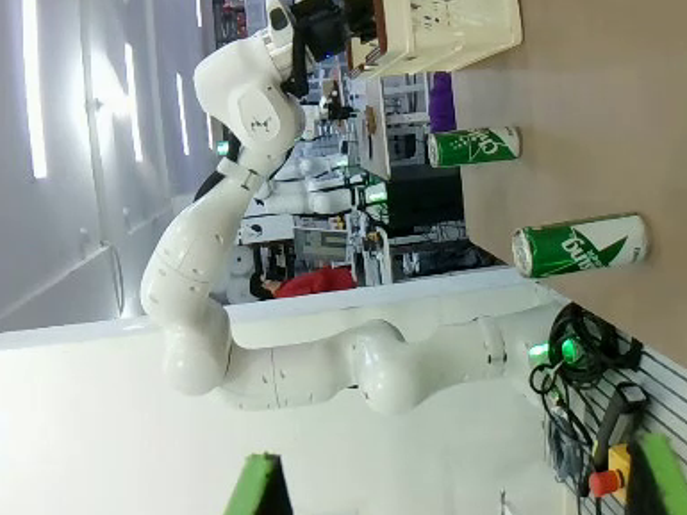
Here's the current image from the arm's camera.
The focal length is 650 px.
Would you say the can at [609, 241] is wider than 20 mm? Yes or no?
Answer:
yes
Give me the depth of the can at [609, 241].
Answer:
0.62 m
